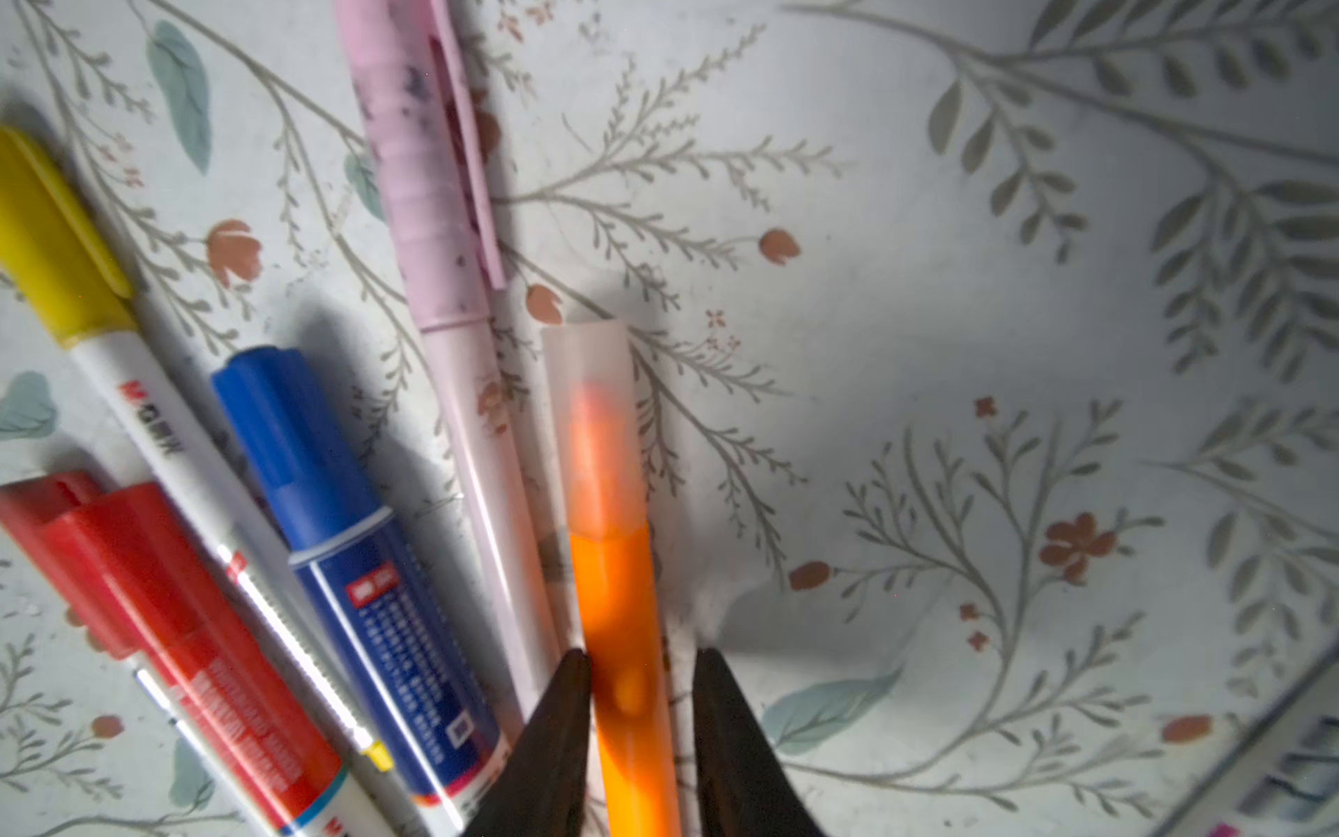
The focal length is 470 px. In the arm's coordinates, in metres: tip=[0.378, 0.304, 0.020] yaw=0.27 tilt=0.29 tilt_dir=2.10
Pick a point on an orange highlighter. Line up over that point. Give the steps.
Orange highlighter: pixel (593, 460)
Where the gripper would land: (640, 676)
Offset right in the picture ≈ -0.008 m
Offset up in the picture ≈ 0.043 m
Picture right, in the arm's axes = (cos(yaw), sin(yaw)) = (cos(0.27), sin(0.27)) = (0.964, 0.267)
Picture up, in the arm's axes = (-sin(yaw), cos(yaw)) = (-0.267, 0.964)
Move = offset right × picture right + offset up × picture up = -0.008 × (0.964, 0.267) + 0.043 × (-0.267, 0.964) = (-0.019, 0.039) m
Target = tip + move = (0.378, 0.304) + (-0.019, 0.039) = (0.359, 0.343) m
Length of the move = √((-0.019)² + 0.039²) = 0.043 m
Lined up already (within 0.02 m)? 0.043 ≥ 0.02, so no
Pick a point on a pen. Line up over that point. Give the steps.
Pen: pixel (420, 190)
Where the gripper would land: (640, 676)
Offset right in the picture ≈ -0.034 m
Offset up in the picture ≈ 0.085 m
Picture right, in the arm's axes = (cos(yaw), sin(yaw)) = (cos(0.27), sin(0.27)) = (0.964, 0.267)
Picture up, in the arm's axes = (-sin(yaw), cos(yaw)) = (-0.267, 0.964)
Move = offset right × picture right + offset up × picture up = -0.034 × (0.964, 0.267) + 0.085 × (-0.267, 0.964) = (-0.055, 0.073) m
Target = tip + move = (0.378, 0.304) + (-0.055, 0.073) = (0.323, 0.377) m
Length of the move = √((-0.055)² + 0.073²) = 0.091 m
Lined up already (within 0.02 m)? 0.091 ≥ 0.02, so no
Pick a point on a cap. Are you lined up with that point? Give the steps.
Cap: pixel (314, 480)
Where the gripper would land: (640, 676)
Offset right in the picture ≈ -0.059 m
Offset up in the picture ≈ 0.039 m
Picture right, in the arm's axes = (cos(yaw), sin(yaw)) = (cos(0.27), sin(0.27)) = (0.964, 0.267)
Picture up, in the arm's axes = (-sin(yaw), cos(yaw)) = (-0.267, 0.964)
Move = offset right × picture right + offset up × picture up = -0.059 × (0.964, 0.267) + 0.039 × (-0.267, 0.964) = (-0.067, 0.022) m
Target = tip + move = (0.378, 0.304) + (-0.067, 0.022) = (0.311, 0.326) m
Length of the move = √((-0.067)² + 0.022²) = 0.071 m
Lined up (within 0.02 m)? 0.071 ≥ 0.02, so no
